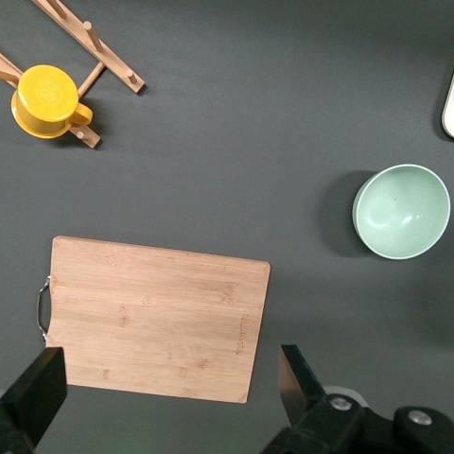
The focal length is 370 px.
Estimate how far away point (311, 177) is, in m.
0.56
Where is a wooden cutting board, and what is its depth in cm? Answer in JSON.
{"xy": [152, 321], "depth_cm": 57.3}
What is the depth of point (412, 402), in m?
0.62
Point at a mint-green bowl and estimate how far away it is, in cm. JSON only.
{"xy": [400, 212], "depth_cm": 55.7}
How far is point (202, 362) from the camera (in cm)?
58.4
